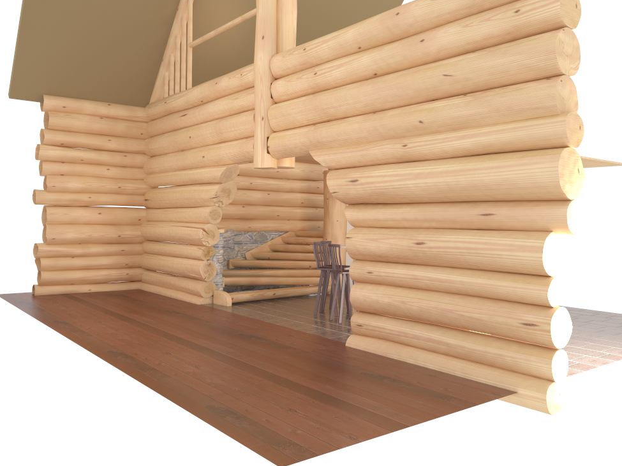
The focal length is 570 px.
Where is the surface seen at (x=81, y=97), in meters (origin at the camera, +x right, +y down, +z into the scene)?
(-5.17, -3.05, 12.76)

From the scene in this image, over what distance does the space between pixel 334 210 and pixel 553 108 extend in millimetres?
7953

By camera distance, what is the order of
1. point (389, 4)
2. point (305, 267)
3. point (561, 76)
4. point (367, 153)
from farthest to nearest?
point (389, 4), point (305, 267), point (367, 153), point (561, 76)

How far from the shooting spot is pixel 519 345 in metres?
5.89

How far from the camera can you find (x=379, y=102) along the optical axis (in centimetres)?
745

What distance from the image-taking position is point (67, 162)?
41.5 feet

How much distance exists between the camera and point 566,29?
18.4ft

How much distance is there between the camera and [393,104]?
7.32 m

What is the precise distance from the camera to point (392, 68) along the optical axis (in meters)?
7.41

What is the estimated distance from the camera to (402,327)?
7.08m

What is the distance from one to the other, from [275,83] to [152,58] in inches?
194

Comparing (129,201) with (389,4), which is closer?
(129,201)

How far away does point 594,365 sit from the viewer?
22.5ft

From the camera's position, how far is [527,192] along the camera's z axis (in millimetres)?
5759

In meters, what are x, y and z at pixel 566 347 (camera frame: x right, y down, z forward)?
(3.53, 1.59, 7.82)

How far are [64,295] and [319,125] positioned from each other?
7.42m

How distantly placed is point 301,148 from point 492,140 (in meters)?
3.45

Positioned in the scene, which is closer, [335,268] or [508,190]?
[508,190]

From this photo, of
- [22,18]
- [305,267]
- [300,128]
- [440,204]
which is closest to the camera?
[440,204]

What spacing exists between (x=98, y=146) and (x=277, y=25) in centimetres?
563

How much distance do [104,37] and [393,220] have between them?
8.32 metres

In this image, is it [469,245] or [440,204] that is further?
[440,204]

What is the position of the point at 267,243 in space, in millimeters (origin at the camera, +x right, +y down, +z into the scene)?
(-1061, 250, 13840)
